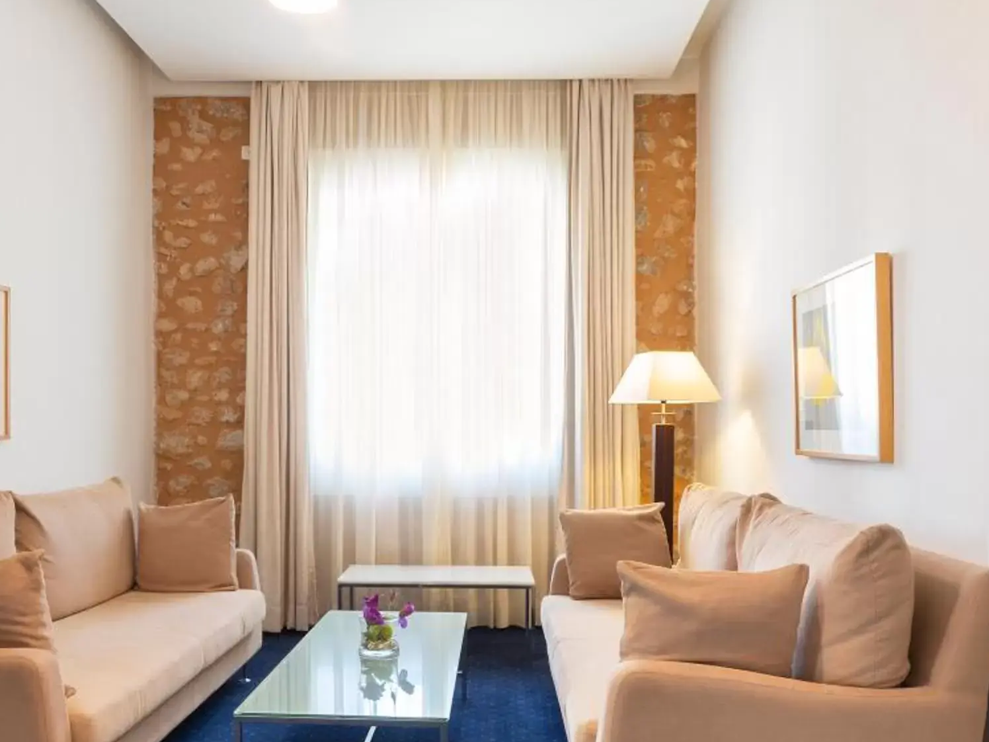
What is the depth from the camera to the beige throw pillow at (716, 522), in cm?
378.3
